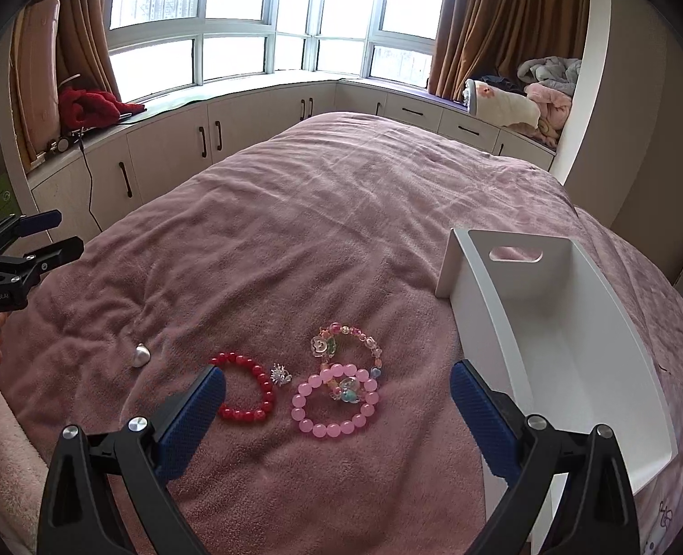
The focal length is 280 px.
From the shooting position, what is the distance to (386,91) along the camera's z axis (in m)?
1.439

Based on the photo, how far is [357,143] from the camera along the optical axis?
608 millimetres

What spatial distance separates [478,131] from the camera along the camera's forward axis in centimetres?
133.9

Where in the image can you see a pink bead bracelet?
(336,401)

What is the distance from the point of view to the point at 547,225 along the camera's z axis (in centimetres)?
40.7

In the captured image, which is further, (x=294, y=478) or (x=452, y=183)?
(x=452, y=183)

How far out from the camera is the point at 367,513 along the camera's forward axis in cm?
15.8

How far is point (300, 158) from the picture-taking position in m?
0.525

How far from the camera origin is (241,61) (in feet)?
4.752

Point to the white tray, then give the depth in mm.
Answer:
[561,345], 261 mm

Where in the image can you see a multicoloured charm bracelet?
(346, 341)

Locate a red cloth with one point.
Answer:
(89, 104)

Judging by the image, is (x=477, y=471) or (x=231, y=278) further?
(x=231, y=278)

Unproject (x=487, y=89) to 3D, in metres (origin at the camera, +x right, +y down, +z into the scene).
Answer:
(0.832, -1.077, 1.156)

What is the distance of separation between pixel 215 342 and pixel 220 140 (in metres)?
1.026

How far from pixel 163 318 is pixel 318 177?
0.351 metres

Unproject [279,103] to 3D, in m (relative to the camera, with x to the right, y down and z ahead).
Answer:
(-0.308, -0.873, 1.178)

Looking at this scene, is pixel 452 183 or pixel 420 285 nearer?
pixel 420 285

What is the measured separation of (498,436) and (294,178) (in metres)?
0.476

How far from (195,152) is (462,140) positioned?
143.8 cm

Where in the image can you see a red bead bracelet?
[244, 387]

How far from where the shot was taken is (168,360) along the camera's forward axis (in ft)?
0.742
